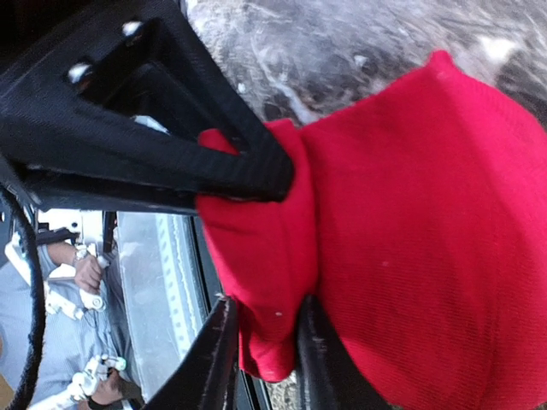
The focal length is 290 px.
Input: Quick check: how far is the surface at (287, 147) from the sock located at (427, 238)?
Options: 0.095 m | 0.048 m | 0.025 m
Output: 0.048 m
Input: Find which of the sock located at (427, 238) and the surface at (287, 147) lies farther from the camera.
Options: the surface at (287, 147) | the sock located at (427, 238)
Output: the surface at (287, 147)
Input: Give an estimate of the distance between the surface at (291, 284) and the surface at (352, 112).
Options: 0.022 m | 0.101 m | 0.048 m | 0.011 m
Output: 0.048 m
